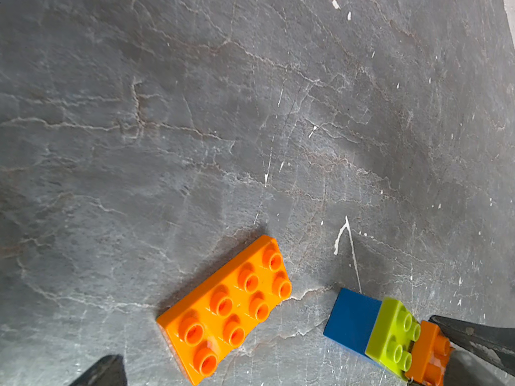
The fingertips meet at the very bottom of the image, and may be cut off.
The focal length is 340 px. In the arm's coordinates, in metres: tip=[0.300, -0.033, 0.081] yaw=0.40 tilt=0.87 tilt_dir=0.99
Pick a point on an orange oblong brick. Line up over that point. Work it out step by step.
Orange oblong brick: pixel (207, 326)
Spot straight below the gripper: (183, 315)
Gap right in the picture ~ 0.011 m
Gap up in the picture ~ -0.007 m
Picture right, in the arm's axes = (cos(yaw), sin(yaw)) = (cos(0.40), sin(0.40)) = (0.921, 0.389)
Picture up, in the arm's axes = (-sin(yaw), cos(yaw)) = (-0.389, 0.921)
Move = gap right * picture right + gap up * picture up = 0.011 * (0.921, 0.389) + (-0.007) * (-0.389, 0.921) = (0.013, -0.002) m
Goal = tip + move = (0.300, -0.033) + (0.013, -0.002) = (0.313, -0.035) m
Length of the move = sqrt(0.013**2 + (-0.002)**2) = 0.013 m
Lined up before moving (within 0.02 m)? 0.013 < 0.02, so yes
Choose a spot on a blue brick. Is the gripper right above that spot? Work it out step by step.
Blue brick: pixel (353, 317)
Spot straight below the gripper: (183, 315)
Gap right in the picture ~ 0.111 m
Gap up in the picture ~ -0.030 m
Picture right, in the arm's axes = (cos(yaw), sin(yaw)) = (cos(0.40), sin(0.40)) = (0.921, 0.389)
Picture up, in the arm's axes = (-sin(yaw), cos(yaw)) = (-0.389, 0.921)
Move = gap right * picture right + gap up * picture up = 0.111 * (0.921, 0.389) + (-0.030) * (-0.389, 0.921) = (0.114, 0.016) m
Goal = tip + move = (0.300, -0.033) + (0.114, 0.016) = (0.414, -0.017) m
Length of the move = sqrt(0.114**2 + 0.016**2) = 0.115 m
Lined up (within 0.02 m)? 0.115 >= 0.02, so no
